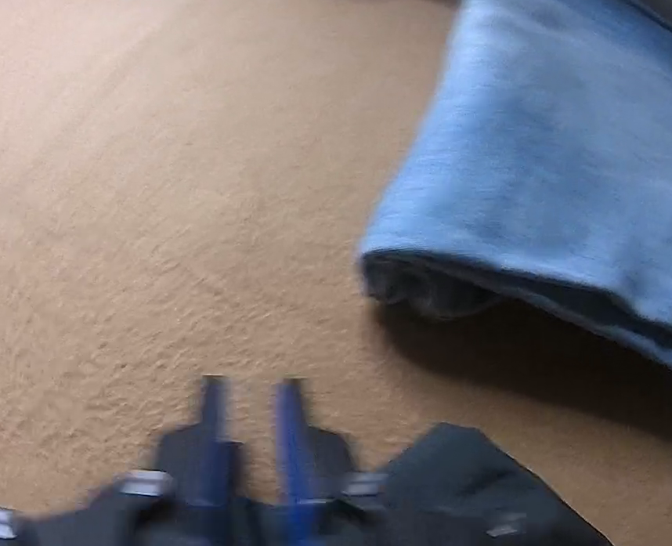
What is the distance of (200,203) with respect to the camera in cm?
16.1

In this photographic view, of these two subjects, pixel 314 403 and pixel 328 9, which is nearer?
pixel 314 403

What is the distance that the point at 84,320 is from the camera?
0.449 ft

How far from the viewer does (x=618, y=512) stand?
0.452ft

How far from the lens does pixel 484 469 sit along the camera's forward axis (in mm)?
123

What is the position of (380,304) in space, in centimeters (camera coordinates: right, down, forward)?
(1.4, 1.0, 15.6)

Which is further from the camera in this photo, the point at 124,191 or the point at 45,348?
the point at 124,191

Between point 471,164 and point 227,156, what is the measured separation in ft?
0.290

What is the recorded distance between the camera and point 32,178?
15.5cm

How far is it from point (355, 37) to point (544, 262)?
0.144 m

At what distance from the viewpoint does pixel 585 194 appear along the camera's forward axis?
14.2 cm

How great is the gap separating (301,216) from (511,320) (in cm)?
8.2

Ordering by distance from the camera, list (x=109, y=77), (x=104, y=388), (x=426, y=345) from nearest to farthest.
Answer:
(x=104, y=388) < (x=426, y=345) < (x=109, y=77)

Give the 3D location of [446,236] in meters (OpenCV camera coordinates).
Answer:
(0.029, -0.009, 0.125)

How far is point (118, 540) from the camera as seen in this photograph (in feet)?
0.214

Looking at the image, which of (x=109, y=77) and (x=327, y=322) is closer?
(x=327, y=322)

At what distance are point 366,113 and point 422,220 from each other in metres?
0.081

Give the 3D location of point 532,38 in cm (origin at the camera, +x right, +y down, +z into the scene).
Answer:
(8.5, -9.3, 16.9)

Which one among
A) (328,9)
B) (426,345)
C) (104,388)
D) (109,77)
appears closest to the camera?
(104,388)

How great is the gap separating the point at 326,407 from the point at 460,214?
67 mm

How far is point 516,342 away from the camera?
15.8cm

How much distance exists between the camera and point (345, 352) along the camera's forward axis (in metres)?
0.148

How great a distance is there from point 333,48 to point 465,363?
14.7 cm
